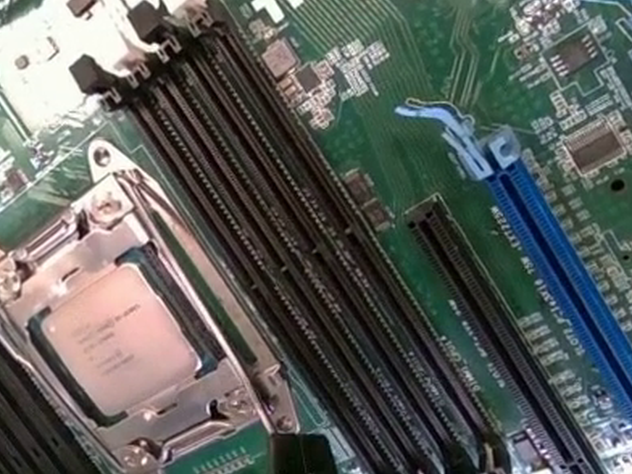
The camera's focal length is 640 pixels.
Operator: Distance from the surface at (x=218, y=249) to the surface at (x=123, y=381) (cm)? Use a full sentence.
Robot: The distance of the surface at (x=123, y=381) from the surface at (x=218, y=249) is about 5.4 centimeters.
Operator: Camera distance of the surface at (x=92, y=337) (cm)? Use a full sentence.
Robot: Seen from the camera, the surface at (x=92, y=337) lies at a depth of 18.6 centimeters.
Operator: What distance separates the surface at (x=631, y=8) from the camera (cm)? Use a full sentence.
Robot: From the viewpoint of this photo, the surface at (x=631, y=8) is 14.6 centimeters away.
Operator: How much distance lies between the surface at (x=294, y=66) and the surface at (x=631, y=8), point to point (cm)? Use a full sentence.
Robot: The Euclidean distance from the surface at (x=294, y=66) to the surface at (x=631, y=8) measures 7.5 centimeters.
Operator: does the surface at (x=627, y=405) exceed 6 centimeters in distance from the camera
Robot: yes
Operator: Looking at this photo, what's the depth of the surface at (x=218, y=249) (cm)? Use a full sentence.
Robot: The camera sees the surface at (x=218, y=249) at a depth of 17.6 centimeters.
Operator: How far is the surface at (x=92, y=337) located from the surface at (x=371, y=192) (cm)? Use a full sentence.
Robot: Going straight from the surface at (x=92, y=337) to the surface at (x=371, y=192) covers 9.4 centimeters.
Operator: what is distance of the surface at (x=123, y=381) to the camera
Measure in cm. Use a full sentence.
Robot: The camera is separated from the surface at (x=123, y=381) by 18.9 centimeters.
